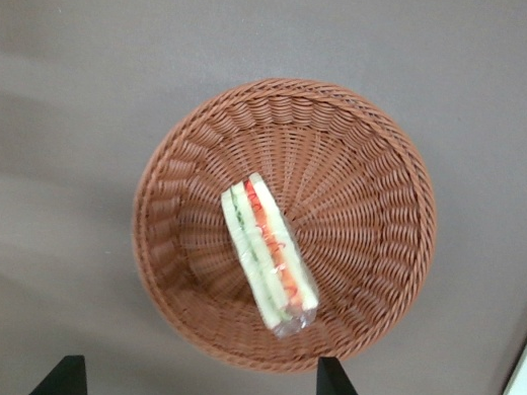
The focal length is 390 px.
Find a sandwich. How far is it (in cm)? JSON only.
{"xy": [269, 256], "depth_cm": 34.5}
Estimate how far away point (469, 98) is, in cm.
39.8
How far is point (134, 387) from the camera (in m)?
0.488
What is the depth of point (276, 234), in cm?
35.4
